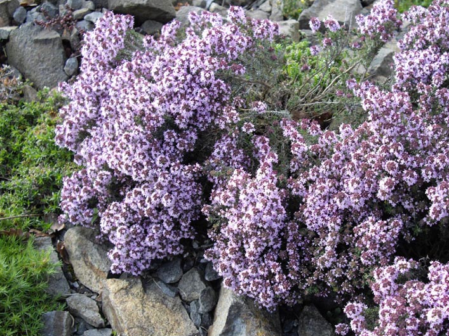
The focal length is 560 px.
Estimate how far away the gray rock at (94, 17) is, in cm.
131.0
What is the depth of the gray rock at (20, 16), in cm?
131.0
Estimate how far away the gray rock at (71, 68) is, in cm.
121.0
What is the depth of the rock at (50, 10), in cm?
133.0
